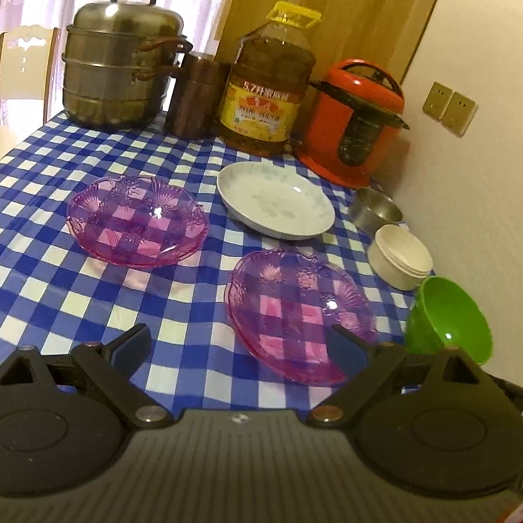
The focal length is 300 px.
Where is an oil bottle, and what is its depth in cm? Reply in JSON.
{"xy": [275, 60], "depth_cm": 50.0}
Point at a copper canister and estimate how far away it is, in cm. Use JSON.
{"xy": [201, 79], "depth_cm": 56.5}
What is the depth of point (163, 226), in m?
0.415
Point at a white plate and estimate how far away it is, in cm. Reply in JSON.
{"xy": [268, 196], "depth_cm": 52.5}
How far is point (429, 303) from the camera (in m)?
0.375
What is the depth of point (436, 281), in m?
0.363
